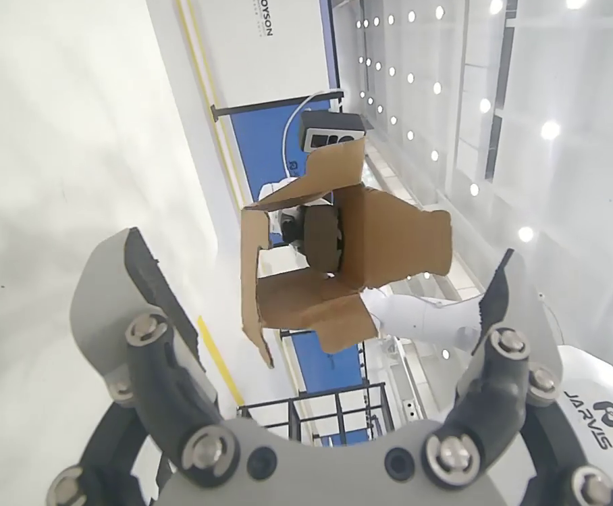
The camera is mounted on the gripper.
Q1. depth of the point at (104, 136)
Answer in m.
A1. Looking through the camera, the point at (104, 136) is about 0.353 m away.

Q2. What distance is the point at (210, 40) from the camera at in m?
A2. Seen from the camera, the point at (210, 40) lies at a depth of 2.558 m.

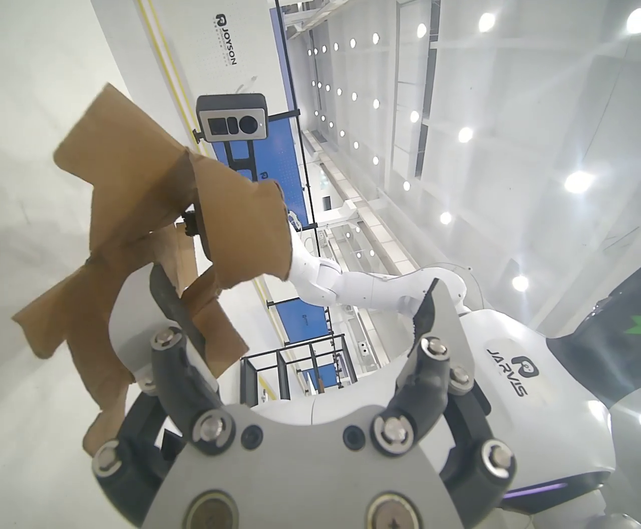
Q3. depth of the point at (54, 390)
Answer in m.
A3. Looking through the camera, the point at (54, 390) is about 0.194 m away.

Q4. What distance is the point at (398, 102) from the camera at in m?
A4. Seen from the camera, the point at (398, 102) lies at a depth of 4.987 m.

